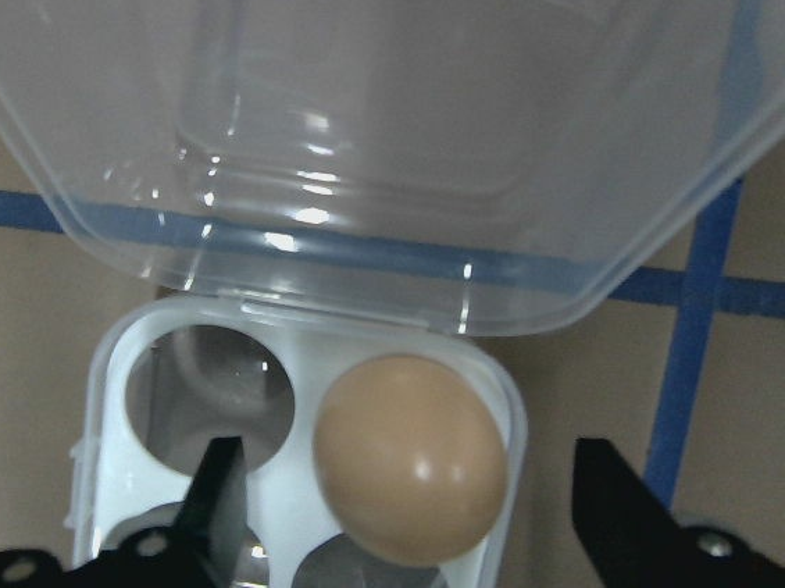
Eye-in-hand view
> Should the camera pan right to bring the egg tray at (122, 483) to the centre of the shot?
no
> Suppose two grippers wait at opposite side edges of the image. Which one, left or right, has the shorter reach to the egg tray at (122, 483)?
left
